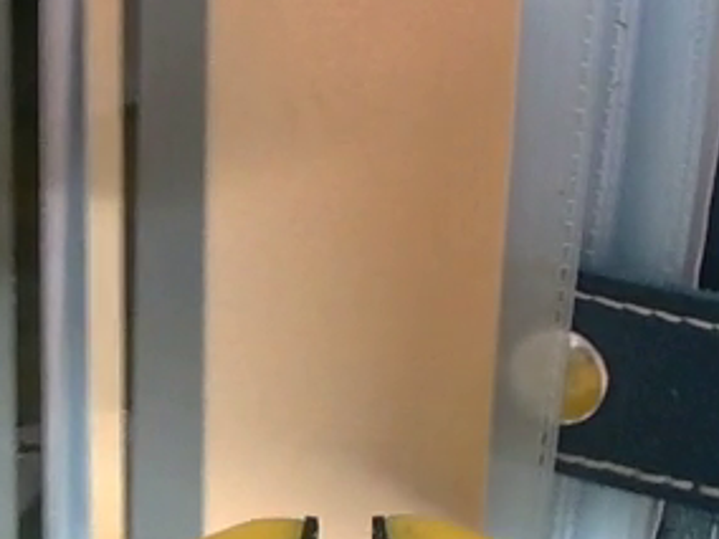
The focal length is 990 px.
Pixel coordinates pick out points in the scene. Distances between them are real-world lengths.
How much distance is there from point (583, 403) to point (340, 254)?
1.13 inches

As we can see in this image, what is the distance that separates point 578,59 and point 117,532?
3.29 inches

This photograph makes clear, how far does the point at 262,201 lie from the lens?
0.107 metres

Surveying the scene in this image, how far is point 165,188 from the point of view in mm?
113

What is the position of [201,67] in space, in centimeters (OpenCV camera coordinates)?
(-1.7, -2.2, 10.7)

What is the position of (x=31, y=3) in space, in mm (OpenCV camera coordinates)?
(-40, -32, 116)

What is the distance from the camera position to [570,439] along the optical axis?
100mm

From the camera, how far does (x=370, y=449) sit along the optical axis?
0.108 meters

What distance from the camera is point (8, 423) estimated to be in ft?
0.432

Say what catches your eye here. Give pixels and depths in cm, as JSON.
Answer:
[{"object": "orange-brown card", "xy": [358, 198], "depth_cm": 10.2}]

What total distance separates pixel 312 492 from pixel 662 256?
46 millimetres

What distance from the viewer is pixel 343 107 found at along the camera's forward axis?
100 millimetres

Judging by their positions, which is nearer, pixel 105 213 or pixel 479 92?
pixel 479 92

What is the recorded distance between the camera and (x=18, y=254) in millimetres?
125

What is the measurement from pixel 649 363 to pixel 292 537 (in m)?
0.038

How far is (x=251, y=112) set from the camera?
0.105 meters

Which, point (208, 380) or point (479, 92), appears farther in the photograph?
point (208, 380)
